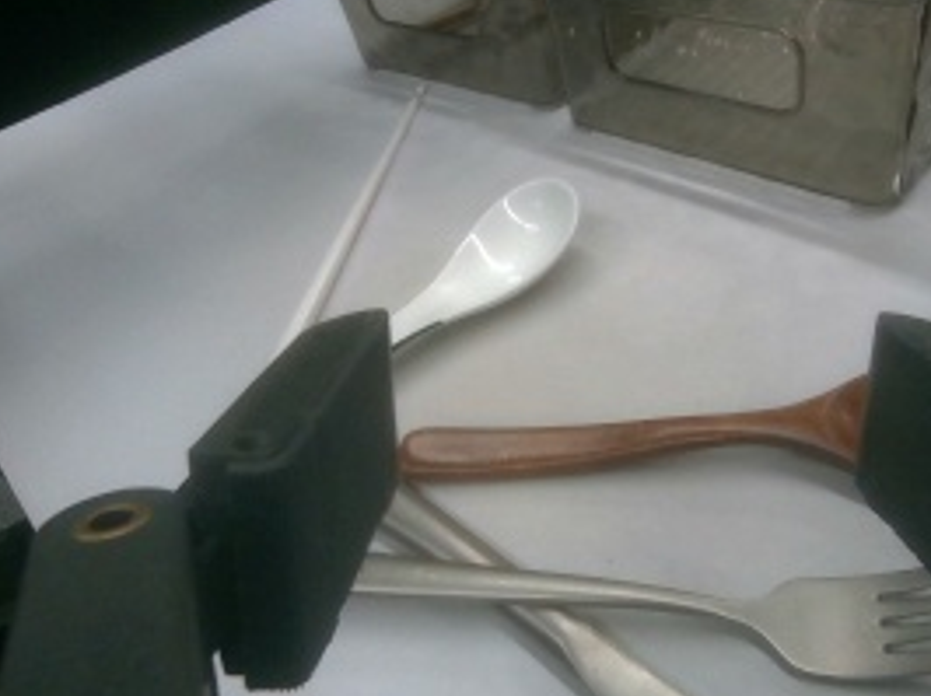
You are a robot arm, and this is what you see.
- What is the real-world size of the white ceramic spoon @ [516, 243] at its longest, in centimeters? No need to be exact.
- The maximum extent of the white ceramic spoon @ [516, 243] is roughly 7 cm.
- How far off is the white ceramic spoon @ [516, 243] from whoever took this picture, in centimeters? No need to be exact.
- The white ceramic spoon @ [516, 243] has a depth from the camera of 27 cm.
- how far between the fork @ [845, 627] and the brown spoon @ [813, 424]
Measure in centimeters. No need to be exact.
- distance from the fork @ [845, 627] to the brown spoon @ [813, 424] is roughly 5 cm
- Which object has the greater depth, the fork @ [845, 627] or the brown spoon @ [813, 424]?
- Of the fork @ [845, 627] and the brown spoon @ [813, 424], the one with the larger depth is the brown spoon.
